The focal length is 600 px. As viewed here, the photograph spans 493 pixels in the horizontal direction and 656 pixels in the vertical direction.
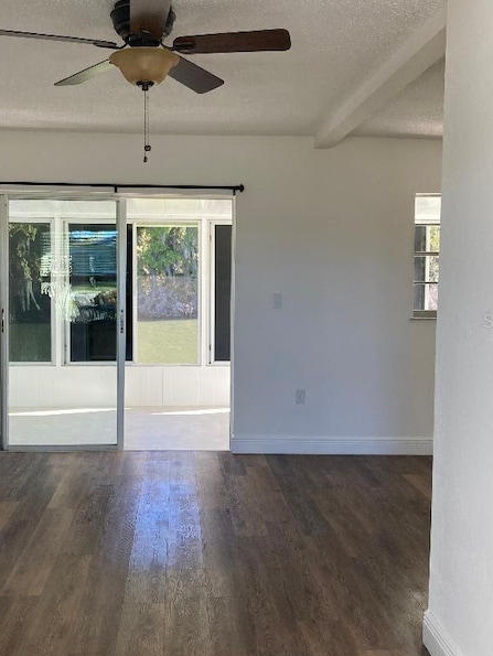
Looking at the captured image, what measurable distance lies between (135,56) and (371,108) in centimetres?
176

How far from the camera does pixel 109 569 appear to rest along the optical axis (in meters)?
2.84

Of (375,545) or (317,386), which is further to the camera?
(317,386)

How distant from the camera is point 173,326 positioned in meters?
6.87

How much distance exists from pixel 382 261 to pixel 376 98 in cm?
171

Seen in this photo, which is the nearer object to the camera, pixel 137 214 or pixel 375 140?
pixel 375 140

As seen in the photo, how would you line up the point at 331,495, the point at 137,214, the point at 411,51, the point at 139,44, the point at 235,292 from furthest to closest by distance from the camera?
the point at 137,214, the point at 235,292, the point at 331,495, the point at 411,51, the point at 139,44

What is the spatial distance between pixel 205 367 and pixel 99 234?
8.04 ft

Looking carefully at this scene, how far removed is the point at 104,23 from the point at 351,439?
139 inches

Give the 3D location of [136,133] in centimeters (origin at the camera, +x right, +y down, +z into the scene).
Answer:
(-84, -148, 455)

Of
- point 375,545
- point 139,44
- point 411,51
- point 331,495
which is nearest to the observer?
point 139,44

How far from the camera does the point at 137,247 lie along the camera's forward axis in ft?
22.2

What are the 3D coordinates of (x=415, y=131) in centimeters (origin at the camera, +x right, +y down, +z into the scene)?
(124, -145, 452)

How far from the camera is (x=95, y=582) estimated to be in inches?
107

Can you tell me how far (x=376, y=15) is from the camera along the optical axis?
2490mm

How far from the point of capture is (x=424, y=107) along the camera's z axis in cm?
387

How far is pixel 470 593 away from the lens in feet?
6.74

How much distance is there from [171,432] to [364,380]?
1.82 m

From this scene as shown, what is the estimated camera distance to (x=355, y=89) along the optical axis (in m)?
3.48

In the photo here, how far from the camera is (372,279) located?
4.81m

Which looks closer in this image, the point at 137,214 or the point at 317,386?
the point at 317,386

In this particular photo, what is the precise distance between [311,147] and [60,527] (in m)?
3.25

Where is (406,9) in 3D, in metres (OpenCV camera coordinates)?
(0.64, -1.27, 2.43)
